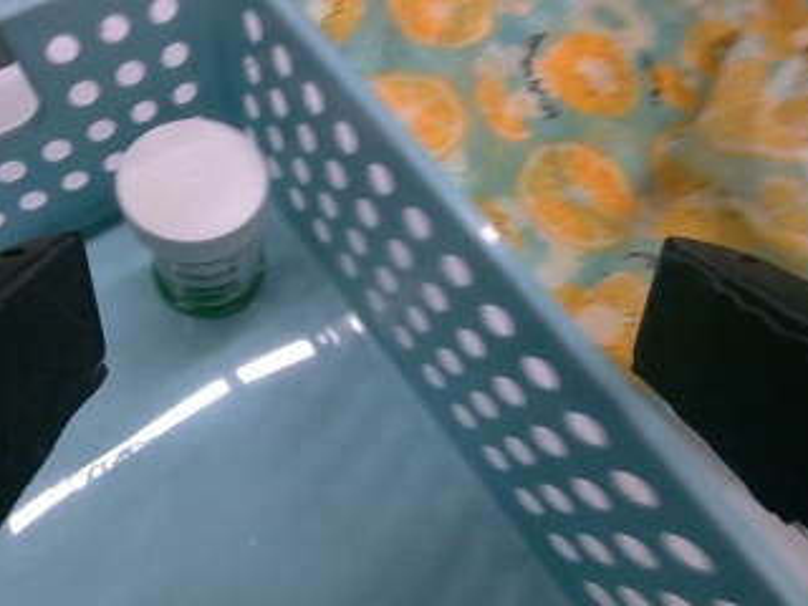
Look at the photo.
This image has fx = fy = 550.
The vector from the light blue perforated basket @ (637, 534) to the small jar @ (190, 178) has a length of 13.9 cm.
The real width of the small jar is roughly 3.5 cm.
